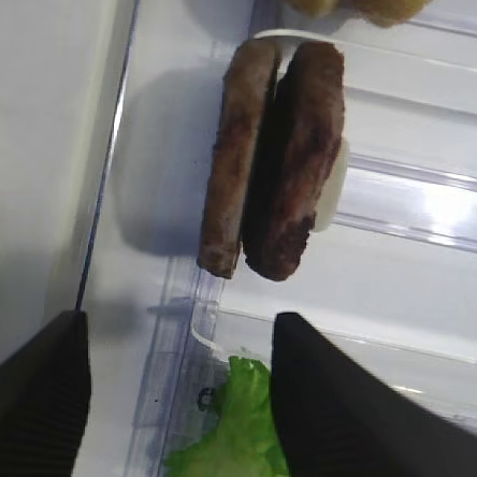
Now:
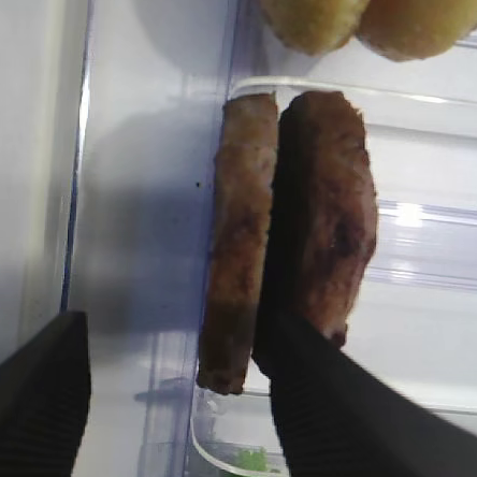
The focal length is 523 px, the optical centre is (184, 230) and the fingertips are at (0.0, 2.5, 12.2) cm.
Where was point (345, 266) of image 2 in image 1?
[315, 160]
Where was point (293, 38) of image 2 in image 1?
out of view
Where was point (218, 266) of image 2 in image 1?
[218, 155]
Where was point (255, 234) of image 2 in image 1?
[248, 129]
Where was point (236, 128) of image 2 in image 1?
[242, 56]
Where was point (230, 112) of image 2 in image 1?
[240, 48]
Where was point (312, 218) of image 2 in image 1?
[294, 125]
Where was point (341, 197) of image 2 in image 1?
[316, 107]
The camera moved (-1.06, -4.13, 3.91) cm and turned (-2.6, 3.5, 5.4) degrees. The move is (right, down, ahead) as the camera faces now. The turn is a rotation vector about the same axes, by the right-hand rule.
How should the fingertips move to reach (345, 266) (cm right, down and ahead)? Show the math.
Match in image 1: (315, 160)
Lens distortion: small
With the camera's turn undone = (315, 160) rotated by (2.6, -3.5, -5.4) degrees = (274, 126)
Disparity in y = 126 - 266 = -140 px
Pixels from centre = 126 - 230 = -104 px
Depth = (focal length * move down - pixels from centre * move ahead) / disparity = (523 * (-4.13) - (-104) * 3.91) / (-140) = (-2159.99 - (-406.64)) / (-140) = -1753.35 / (-140) = 12.5 cm
Right of the camera = (x - centre x) * depth / focal length = (345 - 184) * 12.5 / 523 = 3.8 cm
Down from the camera = (y - centre y) * depth / focal length = (266 - 230) * 12.5 / 523 = 0.9 cm
From the fingertips = (right, down, depth) - fingertips = (3.8, 0.9, 12.5) - (0.0, 2.5, 12.2) = (3.8, -1.6, 0.3) cm
Would the fingertips close on that exact spot? maybe
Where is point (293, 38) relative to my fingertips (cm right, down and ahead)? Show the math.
Match in image 1: out of view, so can't triangulate
Depth: about 15.6 cm
Right of the camera = (x - centre x) * depth / focal length = (293 - 184) * 15.6 / 523 = 3.3 cm
Down from the camera = (y - centre y) * depth / focal length = (38 - 230) * 15.6 / 523 = -5.7 cm
From the fingertips = (right, down, depth) - fingertips = (3.3, -5.7, 15.6) - (0.0, 2.5, 12.2) = (3.3, -8.2, 3.4) cm
Would the fingertips close on that exact spot? no
